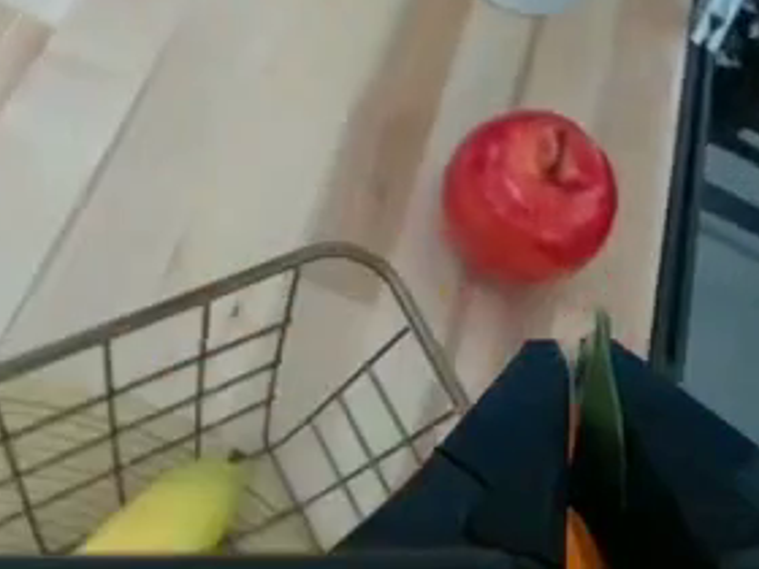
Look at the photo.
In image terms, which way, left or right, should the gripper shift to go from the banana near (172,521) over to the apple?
right
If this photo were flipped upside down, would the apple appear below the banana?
yes
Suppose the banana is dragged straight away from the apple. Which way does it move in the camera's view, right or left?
left
